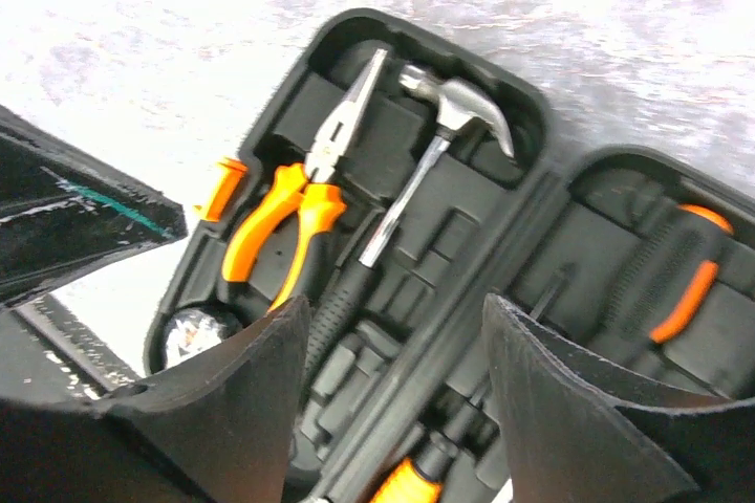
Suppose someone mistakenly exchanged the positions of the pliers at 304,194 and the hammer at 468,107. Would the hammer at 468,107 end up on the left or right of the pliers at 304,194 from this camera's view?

Left

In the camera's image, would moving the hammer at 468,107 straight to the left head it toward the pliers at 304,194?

Yes

